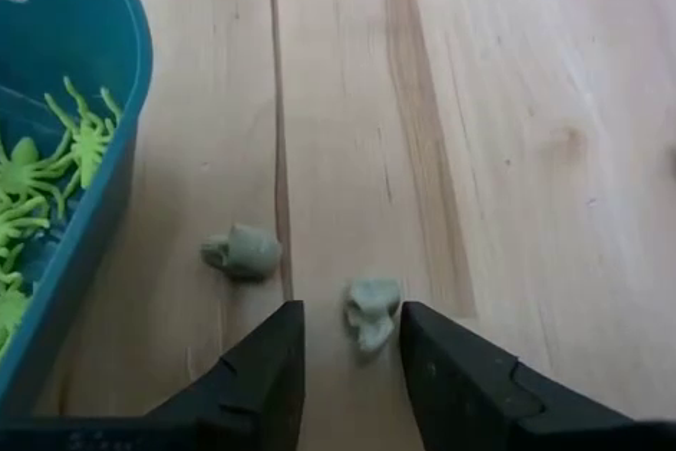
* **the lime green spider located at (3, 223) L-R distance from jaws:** left: 8.7 cm
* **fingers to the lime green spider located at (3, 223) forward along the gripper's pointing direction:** 1.2 cm
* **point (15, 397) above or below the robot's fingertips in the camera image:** below
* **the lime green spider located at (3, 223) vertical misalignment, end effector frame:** up: 2.1 cm
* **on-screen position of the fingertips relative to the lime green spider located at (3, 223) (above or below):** below
